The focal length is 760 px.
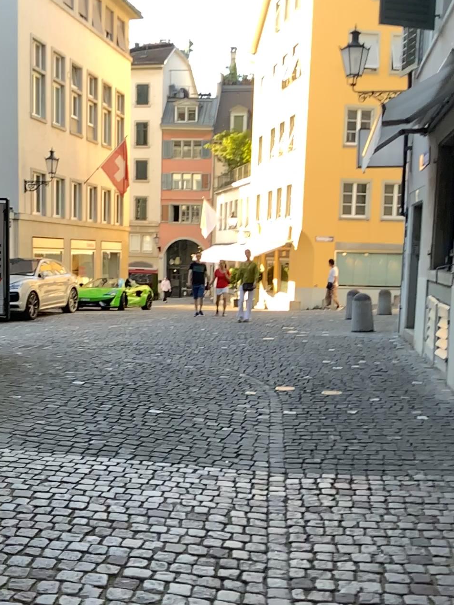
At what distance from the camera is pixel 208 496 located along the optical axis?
13.5 feet

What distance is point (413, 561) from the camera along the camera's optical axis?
10.8 feet

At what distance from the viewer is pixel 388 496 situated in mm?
4140

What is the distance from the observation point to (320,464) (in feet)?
15.7

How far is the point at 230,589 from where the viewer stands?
2.97m

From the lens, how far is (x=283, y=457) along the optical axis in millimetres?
4933

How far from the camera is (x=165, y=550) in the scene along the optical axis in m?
3.31

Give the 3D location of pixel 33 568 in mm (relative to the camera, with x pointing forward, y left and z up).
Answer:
(3003, 778, -1068)

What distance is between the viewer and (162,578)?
9.91 ft

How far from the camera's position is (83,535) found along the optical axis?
11.1 feet
